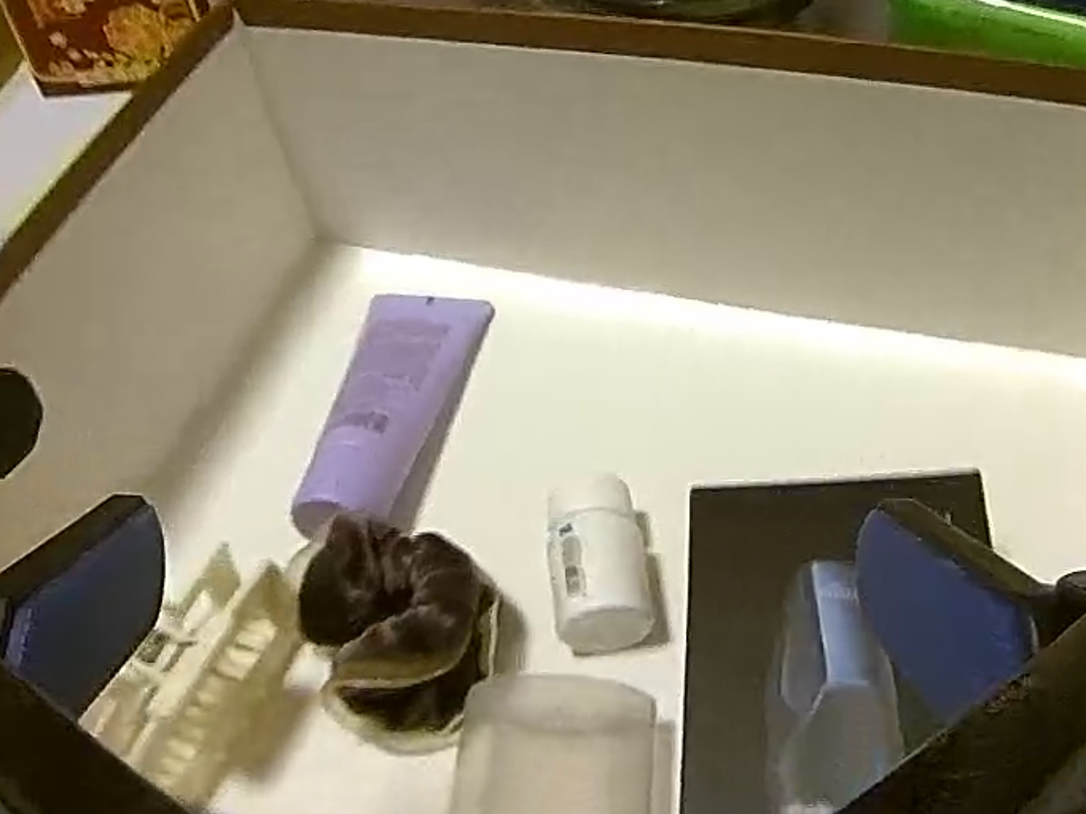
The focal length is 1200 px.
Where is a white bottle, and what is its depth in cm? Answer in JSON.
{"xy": [597, 545], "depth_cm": 32.4}
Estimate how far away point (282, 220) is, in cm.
44.4
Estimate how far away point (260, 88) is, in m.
0.42
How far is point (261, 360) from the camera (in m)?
0.43
